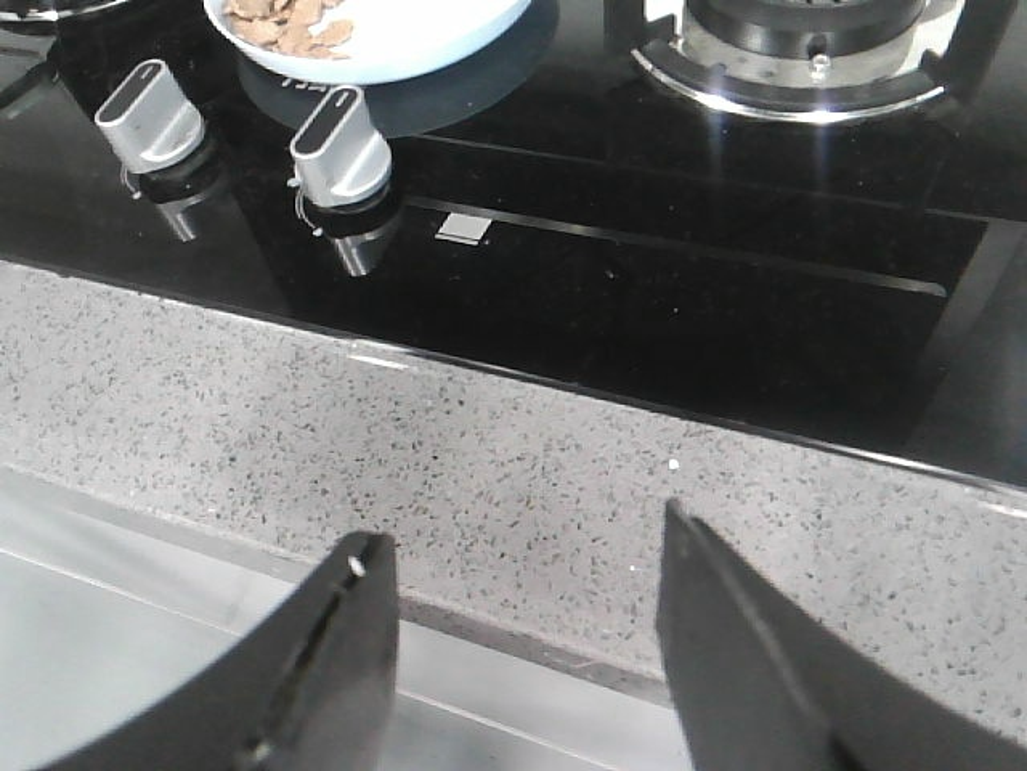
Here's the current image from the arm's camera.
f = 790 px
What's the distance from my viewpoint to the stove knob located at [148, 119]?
35.0 cm.
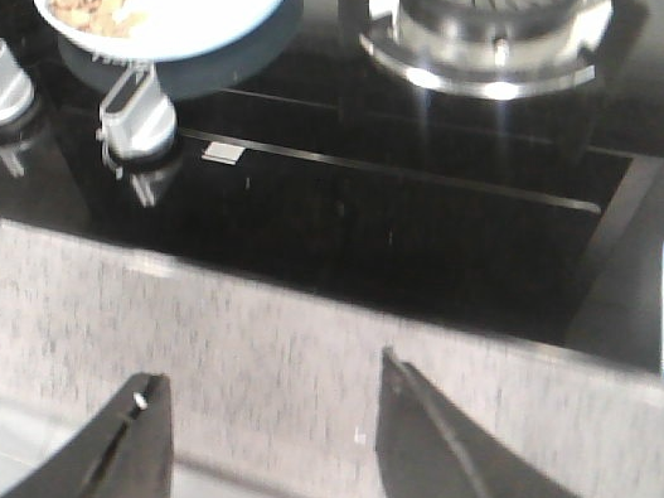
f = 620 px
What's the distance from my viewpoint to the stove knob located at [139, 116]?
33.4 cm.
